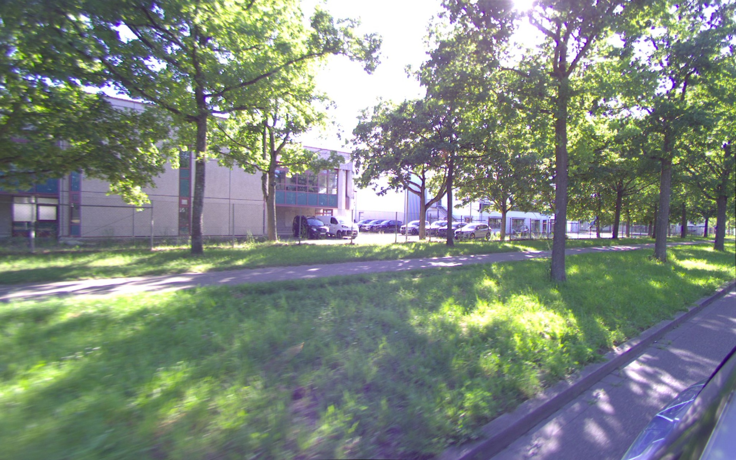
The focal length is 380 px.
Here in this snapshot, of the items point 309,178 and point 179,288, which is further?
point 309,178

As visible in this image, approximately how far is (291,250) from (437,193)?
43.6 ft

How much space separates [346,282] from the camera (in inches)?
314

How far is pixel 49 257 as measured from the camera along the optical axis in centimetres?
971

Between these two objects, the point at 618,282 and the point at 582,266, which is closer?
the point at 618,282

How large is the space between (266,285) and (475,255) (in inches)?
389

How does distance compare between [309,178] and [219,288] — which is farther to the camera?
[309,178]

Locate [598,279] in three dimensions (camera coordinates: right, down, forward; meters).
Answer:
(5.88, 1.29, 9.50)

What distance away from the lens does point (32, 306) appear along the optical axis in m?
4.81

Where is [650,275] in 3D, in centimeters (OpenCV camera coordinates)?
(746, 124, 987)

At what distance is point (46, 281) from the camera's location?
23.2 ft

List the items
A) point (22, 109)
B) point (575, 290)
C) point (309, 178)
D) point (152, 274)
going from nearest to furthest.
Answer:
1. point (575, 290)
2. point (152, 274)
3. point (22, 109)
4. point (309, 178)

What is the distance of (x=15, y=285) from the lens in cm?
661

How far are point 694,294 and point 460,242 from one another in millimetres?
12938

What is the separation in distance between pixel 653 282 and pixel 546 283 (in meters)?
2.39

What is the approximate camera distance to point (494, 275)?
30.9ft

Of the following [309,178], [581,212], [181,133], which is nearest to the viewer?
[181,133]

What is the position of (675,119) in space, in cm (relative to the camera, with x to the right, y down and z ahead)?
(1016, -333, 1237)

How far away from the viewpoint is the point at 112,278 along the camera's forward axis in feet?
24.9

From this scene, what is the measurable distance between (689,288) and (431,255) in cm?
747

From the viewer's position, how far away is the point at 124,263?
30.7 feet

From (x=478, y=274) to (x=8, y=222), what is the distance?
29639mm

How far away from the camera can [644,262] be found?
1396cm
